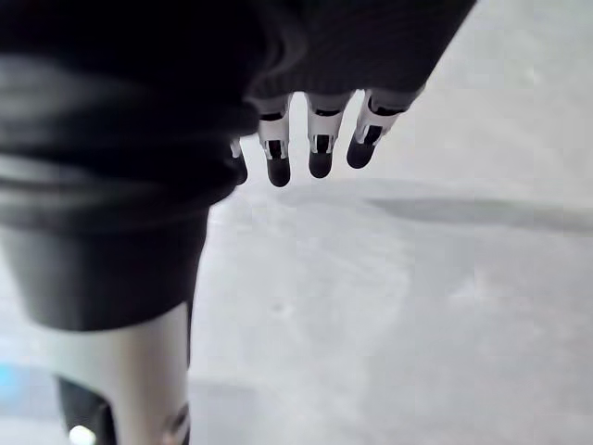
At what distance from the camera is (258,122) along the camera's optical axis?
0.230 feet

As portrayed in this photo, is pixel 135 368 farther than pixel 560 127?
No

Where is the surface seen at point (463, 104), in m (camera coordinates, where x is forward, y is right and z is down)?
(0.349, 0.218, -0.161)

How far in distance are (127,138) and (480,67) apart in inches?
17.95

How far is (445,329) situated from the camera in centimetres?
30.1

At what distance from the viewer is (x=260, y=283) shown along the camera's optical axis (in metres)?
0.321

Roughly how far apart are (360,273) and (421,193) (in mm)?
121

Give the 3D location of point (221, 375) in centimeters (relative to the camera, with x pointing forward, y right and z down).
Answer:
(30.1, -7.1, 15.3)

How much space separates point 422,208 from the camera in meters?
0.330

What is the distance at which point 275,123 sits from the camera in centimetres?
14.2

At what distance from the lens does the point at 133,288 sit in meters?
0.060

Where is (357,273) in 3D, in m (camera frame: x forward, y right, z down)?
(0.319, 0.078, 0.045)

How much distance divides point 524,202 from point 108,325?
0.400 metres

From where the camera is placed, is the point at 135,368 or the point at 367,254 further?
the point at 367,254

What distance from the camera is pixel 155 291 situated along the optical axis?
0.063m

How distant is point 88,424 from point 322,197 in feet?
0.999

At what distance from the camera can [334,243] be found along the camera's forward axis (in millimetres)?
328

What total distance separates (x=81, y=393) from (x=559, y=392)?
0.409 meters

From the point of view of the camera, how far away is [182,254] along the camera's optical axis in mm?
65

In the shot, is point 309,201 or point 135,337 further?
point 309,201

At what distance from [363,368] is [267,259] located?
0.513 ft
